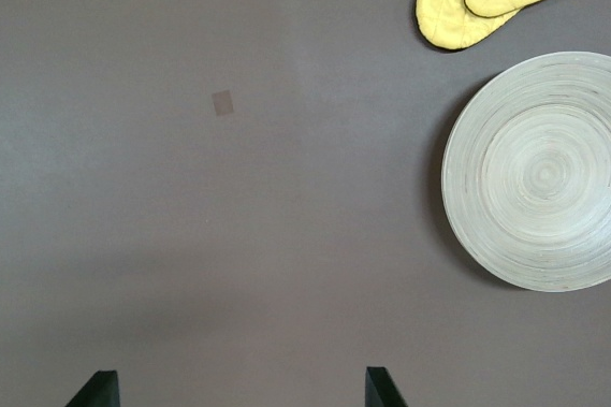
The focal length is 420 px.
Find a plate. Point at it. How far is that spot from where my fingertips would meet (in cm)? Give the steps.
Where the fingertips would meet: at (244, 376), depth ≈ 16.4 cm
Plate: at (526, 166), depth ≈ 53.9 cm
Forward = object depth − fingertip depth = 53.9 − 16.4 = 37.5 cm
Right of the fingertips ≈ 34.5 cm
Down from the fingertips ≈ -13.1 cm
Total distance = √(forward² + right² + down²) = √(37.5² + 34.5² + (-13.1)²) = 52.6 cm
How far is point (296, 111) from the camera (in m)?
0.545
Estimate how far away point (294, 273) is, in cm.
57.1
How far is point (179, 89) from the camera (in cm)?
54.1
